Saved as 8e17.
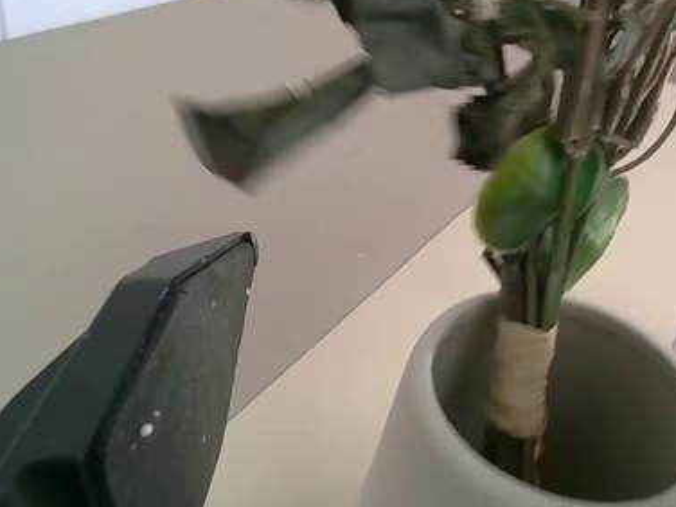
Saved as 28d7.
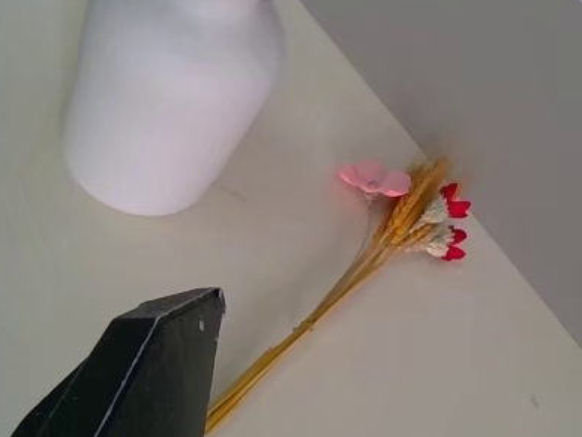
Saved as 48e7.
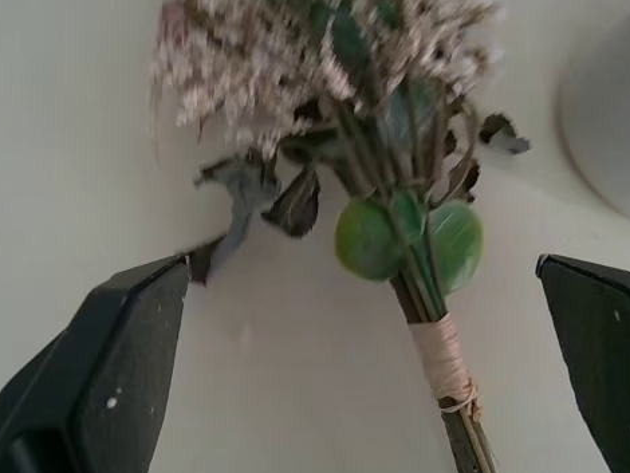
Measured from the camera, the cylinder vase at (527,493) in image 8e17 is 11.4 cm away.
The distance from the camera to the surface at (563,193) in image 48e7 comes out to 20.7 cm.
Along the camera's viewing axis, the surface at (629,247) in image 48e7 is 20.2 cm out.
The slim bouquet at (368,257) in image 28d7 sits 38.3 cm from the camera.
